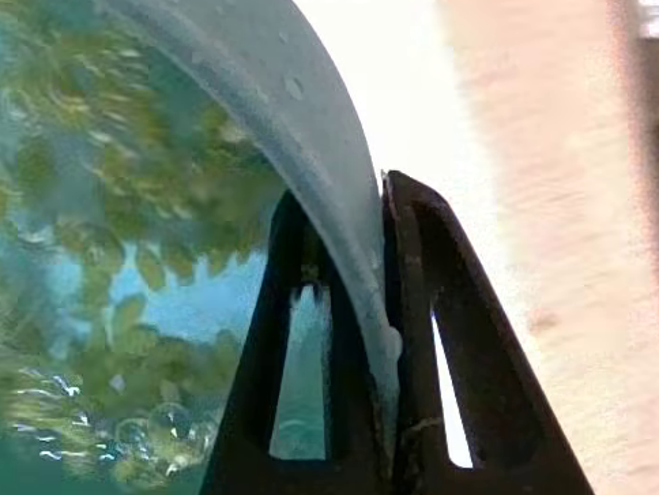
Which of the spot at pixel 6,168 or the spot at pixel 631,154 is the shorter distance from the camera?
the spot at pixel 6,168
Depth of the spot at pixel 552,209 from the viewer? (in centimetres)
32.6 cm
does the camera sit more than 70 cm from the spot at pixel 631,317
nope
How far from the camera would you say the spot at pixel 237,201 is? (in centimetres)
13.6 cm
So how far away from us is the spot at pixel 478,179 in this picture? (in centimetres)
32.7 cm
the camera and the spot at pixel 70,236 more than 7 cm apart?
yep
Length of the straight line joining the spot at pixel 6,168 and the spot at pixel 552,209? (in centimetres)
23.1 cm
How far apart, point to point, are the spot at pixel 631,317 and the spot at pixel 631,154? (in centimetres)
6.6 cm
